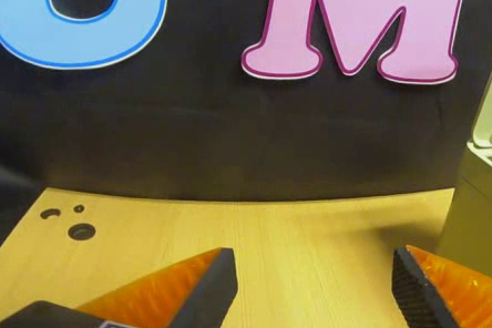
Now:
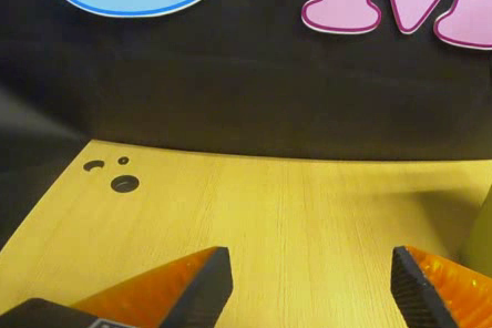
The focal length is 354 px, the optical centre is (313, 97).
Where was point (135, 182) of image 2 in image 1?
[92, 230]
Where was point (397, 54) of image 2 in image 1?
[341, 96]
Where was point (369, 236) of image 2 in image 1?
[329, 273]
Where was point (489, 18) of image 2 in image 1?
[433, 52]
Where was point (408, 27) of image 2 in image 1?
[350, 68]
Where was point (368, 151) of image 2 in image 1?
[320, 190]
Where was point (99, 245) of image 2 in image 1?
[63, 295]
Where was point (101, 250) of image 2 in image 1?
[65, 301]
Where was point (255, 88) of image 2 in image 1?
[201, 134]
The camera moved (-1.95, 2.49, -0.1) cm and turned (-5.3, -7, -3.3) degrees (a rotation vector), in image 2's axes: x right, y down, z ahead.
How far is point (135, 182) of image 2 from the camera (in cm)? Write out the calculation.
Same point in image 1: (92, 230)
Lens distortion: too large to triangulate
Depth by eye ≈ 55.8 cm
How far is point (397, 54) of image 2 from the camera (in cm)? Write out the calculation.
Same point in image 1: (341, 96)
Lens distortion: too large to triangulate
Depth by eye ≈ 54.2 cm
